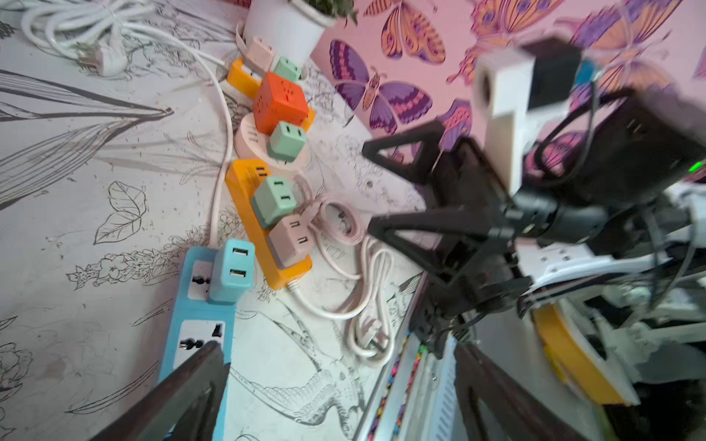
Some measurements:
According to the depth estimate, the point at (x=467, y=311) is 0.405 m from the camera.
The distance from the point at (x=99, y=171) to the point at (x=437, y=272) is 0.329 m.
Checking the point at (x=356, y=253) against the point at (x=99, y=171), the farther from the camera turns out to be the point at (x=356, y=253).
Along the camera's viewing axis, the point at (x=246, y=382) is 0.233 m out.
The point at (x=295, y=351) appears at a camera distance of 0.274 m.
